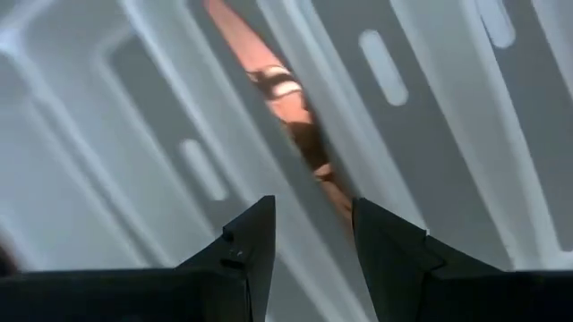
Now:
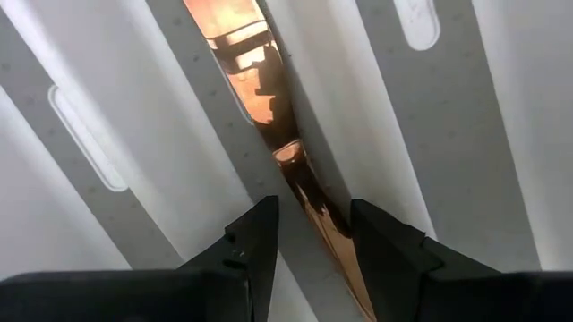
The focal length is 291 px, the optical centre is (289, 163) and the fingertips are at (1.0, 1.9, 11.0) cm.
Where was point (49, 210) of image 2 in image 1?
[180, 214]
